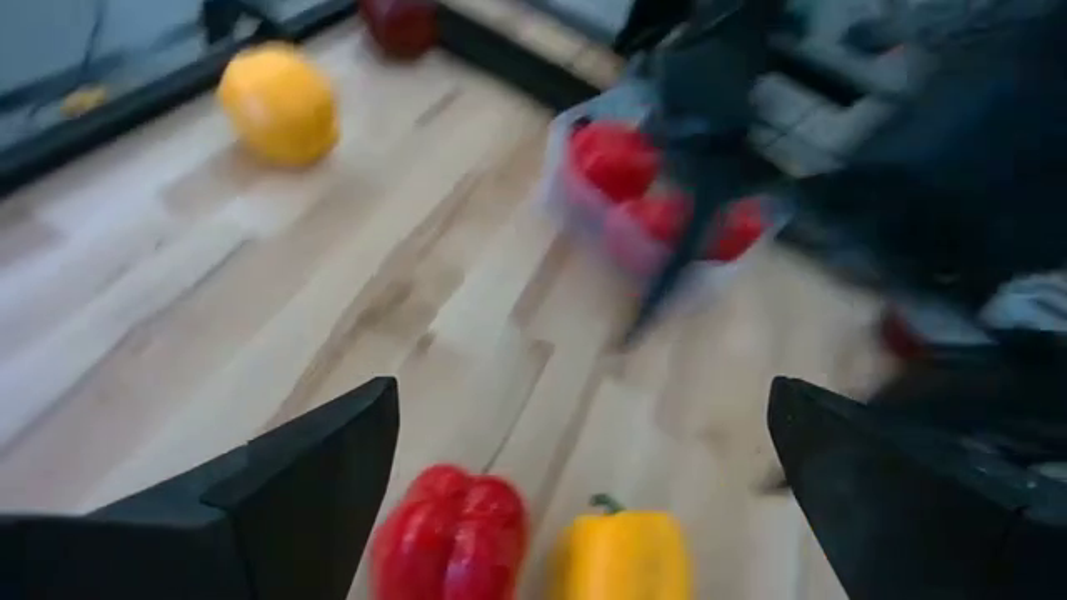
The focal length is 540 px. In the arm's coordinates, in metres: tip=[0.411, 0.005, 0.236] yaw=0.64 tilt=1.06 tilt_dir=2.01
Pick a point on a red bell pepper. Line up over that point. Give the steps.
Red bell pepper: at (450, 539)
Spot straight below the gripper: (432, 579)
Error right in the image ≈ 0.006 m
Error up in the image ≈ 0.016 m
Image right, in the arm's axes = (cos(yaw), sin(yaw)) = (cos(0.64), sin(0.64)) = (0.802, 0.597)
Image up, in the arm's axes = (-sin(yaw), cos(yaw)) = (-0.597, 0.802)
Move = error right * image right + error up * image up = 0.006 * (0.802, 0.597) + 0.016 * (-0.597, 0.802) = (-0.005, 0.016) m
New position = tip + move = (0.411, 0.005) + (-0.005, 0.016) = (0.406, 0.021) m
Distance to move = sqrt((-0.005)^2 + 0.016^2) = 0.017 m
Lined up to begin with (within 0.02 m)? 0.017 < 0.02, so yes
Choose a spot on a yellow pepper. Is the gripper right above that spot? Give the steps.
Yellow pepper: at (621, 560)
Spot straight below the gripper: (432, 579)
Error right in the image ≈ 0.092 m
Error up in the image ≈ 0.014 m
Image right, in the arm's axes = (cos(yaw), sin(yaw)) = (cos(0.64), sin(0.64)) = (0.802, 0.597)
Image up, in the arm's axes = (-sin(yaw), cos(yaw)) = (-0.597, 0.802)
Move = error right * image right + error up * image up = 0.092 * (0.802, 0.597) + 0.014 * (-0.597, 0.802) = (0.065, 0.066) m
New position = tip + move = (0.411, 0.005) + (0.065, 0.066) = (0.476, 0.071) m
Distance to move = sqrt(0.065^2 + 0.066^2) = 0.093 m
Lined up (within 0.02 m)? 0.093 >= 0.02, so no
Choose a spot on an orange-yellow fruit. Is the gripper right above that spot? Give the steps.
Orange-yellow fruit: at (275, 94)
Spot straight below the gripper: (432, 579)
Error right in the image ≈ -0.155 m
Error up in the image ≈ 0.315 m
Image right, in the arm's axes = (cos(yaw), sin(yaw)) = (cos(0.64), sin(0.64)) = (0.802, 0.597)
Image up, in the arm's axes = (-sin(yaw), cos(yaw)) = (-0.597, 0.802)
Move = error right * image right + error up * image up = -0.155 * (0.802, 0.597) + 0.315 * (-0.597, 0.802) = (-0.312, 0.160) m
New position = tip + move = (0.411, 0.005) + (-0.312, 0.160) = (0.099, 0.165) m
Distance to move = sqrt((-0.312)^2 + 0.160^2) = 0.351 m
Lined up (within 0.02 m)? 0.351 >= 0.02, so no
